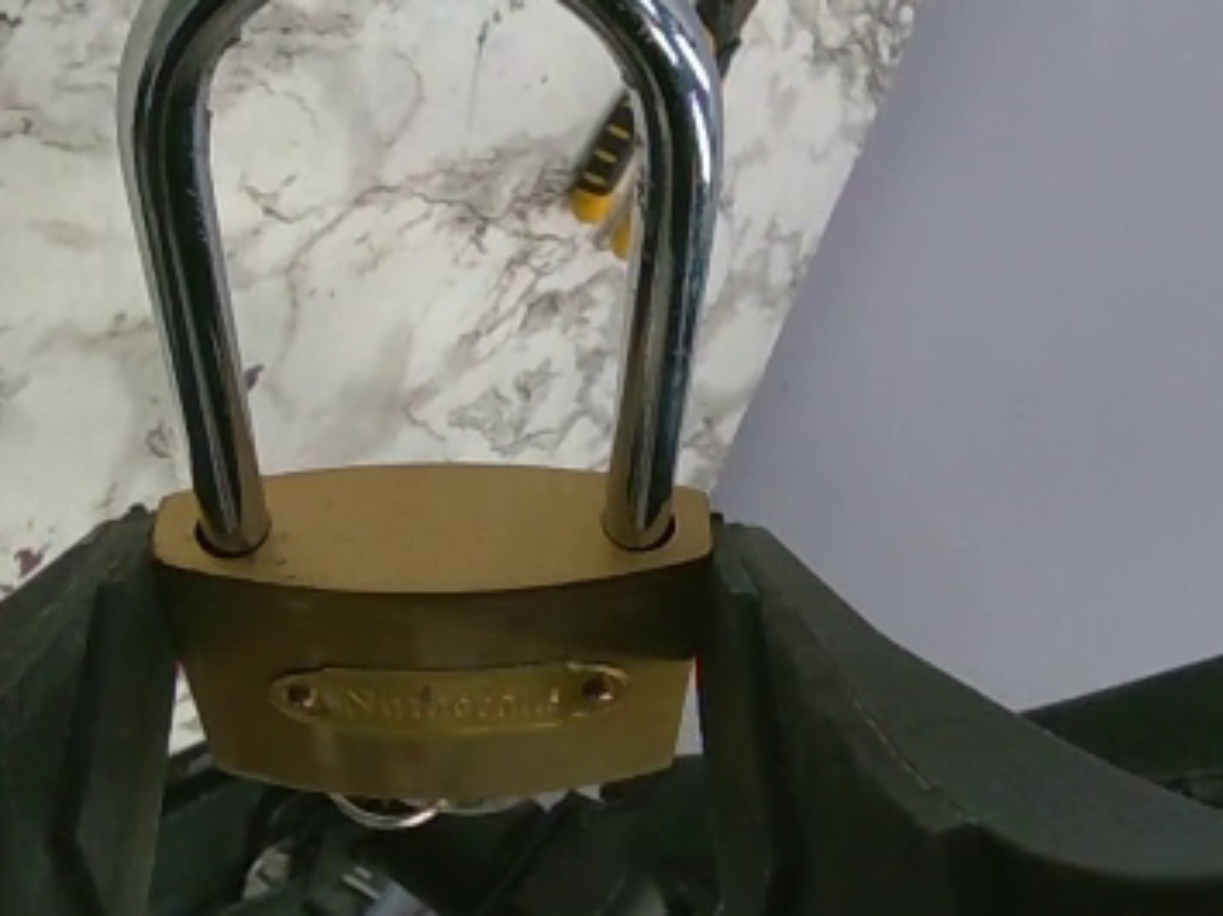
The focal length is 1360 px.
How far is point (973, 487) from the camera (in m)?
0.750
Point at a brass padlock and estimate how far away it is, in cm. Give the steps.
Position in the image: (394, 631)
Opposite edges: (163, 330), (694, 330)
Size in the image = 694 - 163 = 531 px
Real size ≈ 4.6 cm
Depth = focal length × real size / size in the image = 1360 × 4.6 / 531 = 11.8 cm
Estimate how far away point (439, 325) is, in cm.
45.6
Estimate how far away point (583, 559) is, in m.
0.131
